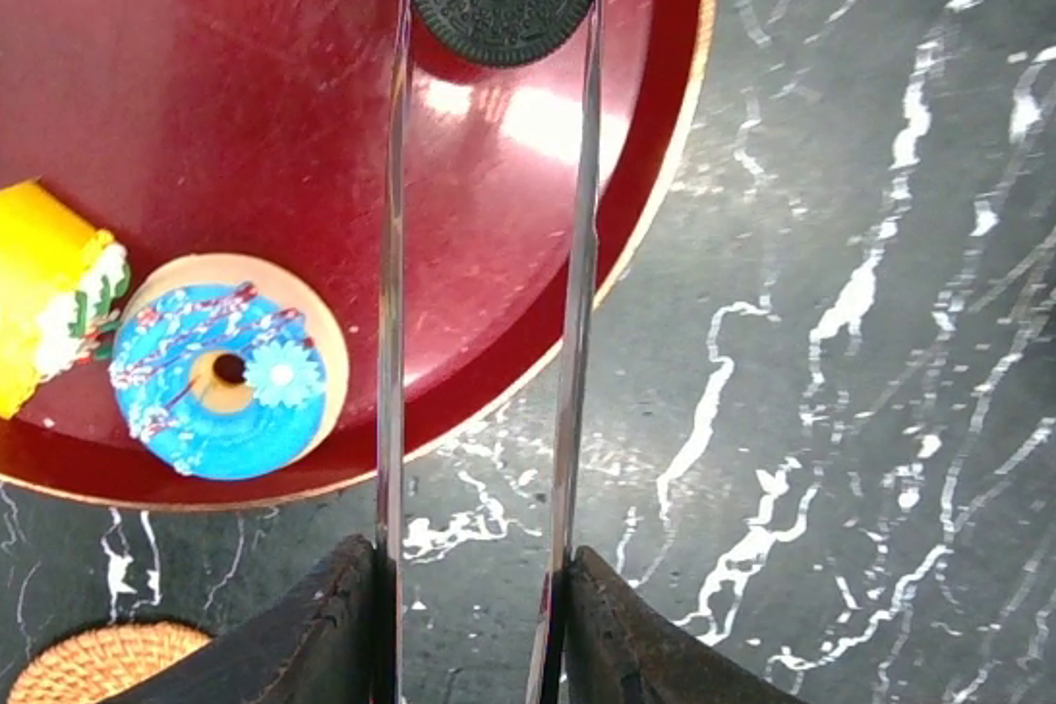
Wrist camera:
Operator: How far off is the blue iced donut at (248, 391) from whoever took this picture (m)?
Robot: Close to 0.260 m.
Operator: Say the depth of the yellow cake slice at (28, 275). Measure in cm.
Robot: 21.8 cm from the camera.
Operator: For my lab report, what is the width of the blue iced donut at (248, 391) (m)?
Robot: Around 0.065 m, I'd say.
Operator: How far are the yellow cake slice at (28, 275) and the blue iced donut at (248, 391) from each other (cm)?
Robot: They're about 6.8 cm apart.
